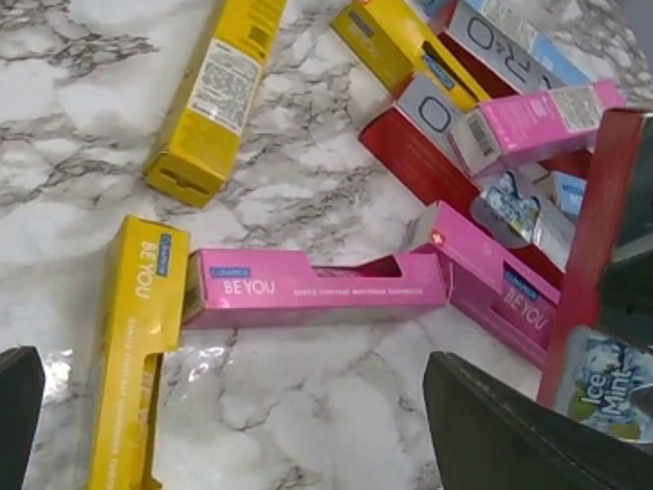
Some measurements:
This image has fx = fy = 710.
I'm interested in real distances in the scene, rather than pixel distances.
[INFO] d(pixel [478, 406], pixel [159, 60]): 36 cm
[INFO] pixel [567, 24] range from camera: 71 cm
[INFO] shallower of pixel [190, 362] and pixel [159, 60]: Pixel [190, 362]
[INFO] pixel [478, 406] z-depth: 11 cm
